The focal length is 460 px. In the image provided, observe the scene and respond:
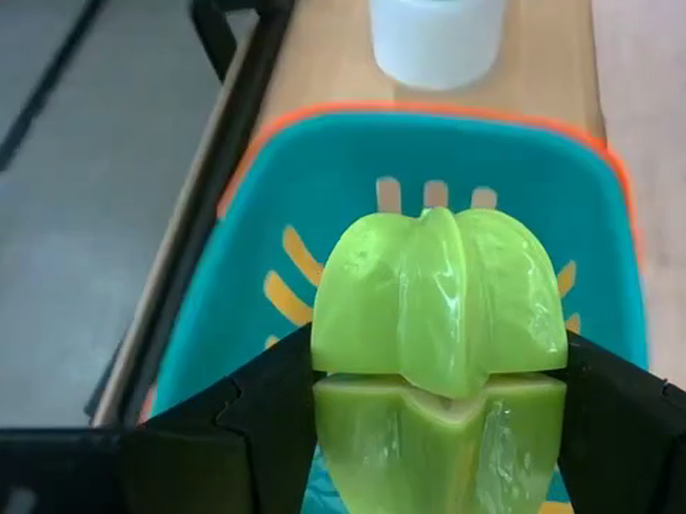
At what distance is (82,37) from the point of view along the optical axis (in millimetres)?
1866

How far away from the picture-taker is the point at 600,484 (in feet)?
0.232

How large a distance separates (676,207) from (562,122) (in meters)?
0.095

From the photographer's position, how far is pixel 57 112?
168.5cm

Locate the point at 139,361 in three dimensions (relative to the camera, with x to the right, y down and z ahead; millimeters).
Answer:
(-114, 60, 273)

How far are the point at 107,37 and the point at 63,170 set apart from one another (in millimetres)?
629

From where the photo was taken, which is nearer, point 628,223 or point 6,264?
point 628,223

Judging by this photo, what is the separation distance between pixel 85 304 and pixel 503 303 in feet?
4.723

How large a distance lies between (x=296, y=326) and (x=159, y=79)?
170.2 cm

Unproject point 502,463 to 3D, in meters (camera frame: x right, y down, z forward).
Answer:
(0.030, 0.039, 0.083)

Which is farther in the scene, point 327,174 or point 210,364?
point 327,174

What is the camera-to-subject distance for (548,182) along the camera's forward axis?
0.208 m

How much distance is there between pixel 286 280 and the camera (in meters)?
0.240

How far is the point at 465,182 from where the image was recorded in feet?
0.782

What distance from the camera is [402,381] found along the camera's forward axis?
86 mm

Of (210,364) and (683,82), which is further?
(683,82)

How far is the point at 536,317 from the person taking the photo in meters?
0.083

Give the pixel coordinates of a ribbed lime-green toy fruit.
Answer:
(439, 343)
